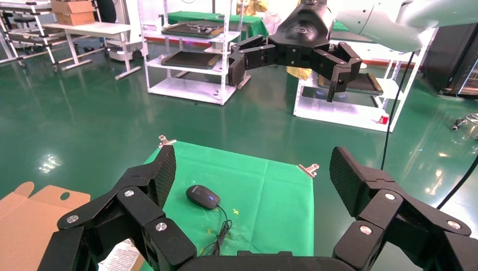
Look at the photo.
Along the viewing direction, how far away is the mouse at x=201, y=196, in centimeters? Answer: 68.7 centimeters
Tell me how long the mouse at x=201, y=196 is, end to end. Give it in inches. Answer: 3.8 inches
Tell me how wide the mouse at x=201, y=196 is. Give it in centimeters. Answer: 5.1 centimeters
